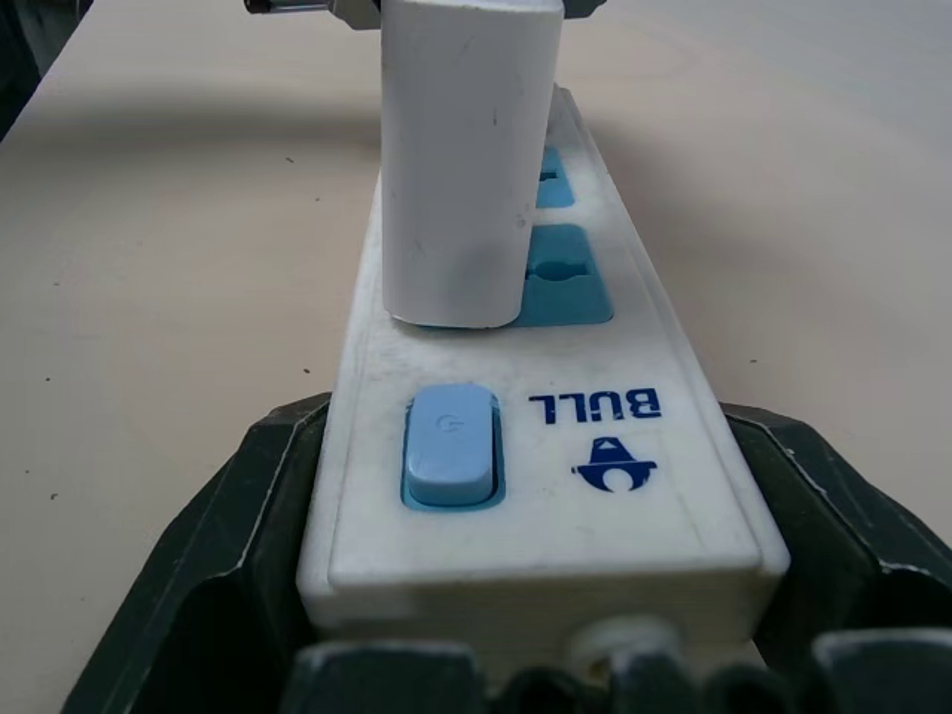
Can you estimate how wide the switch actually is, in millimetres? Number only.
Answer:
10
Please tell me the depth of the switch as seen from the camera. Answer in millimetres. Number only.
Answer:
69
